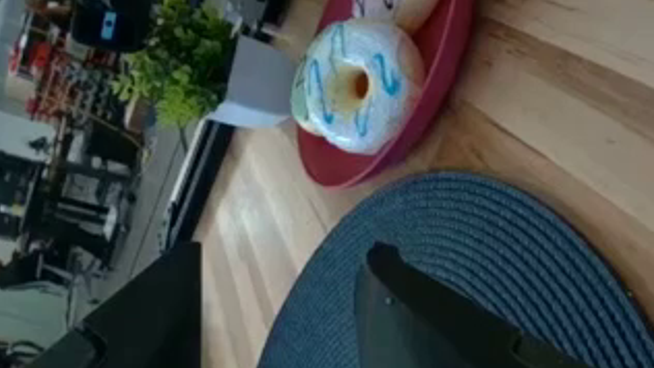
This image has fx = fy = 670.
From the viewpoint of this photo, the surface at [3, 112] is 438.1 cm away.
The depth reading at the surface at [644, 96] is 27.3 cm.
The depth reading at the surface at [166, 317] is 7.4 cm.
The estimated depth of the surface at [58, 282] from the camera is 436.5 cm.
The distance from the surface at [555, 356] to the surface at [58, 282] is 471.6 cm.
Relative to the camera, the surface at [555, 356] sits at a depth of 7.4 cm.
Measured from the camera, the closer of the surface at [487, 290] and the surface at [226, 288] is the surface at [487, 290].
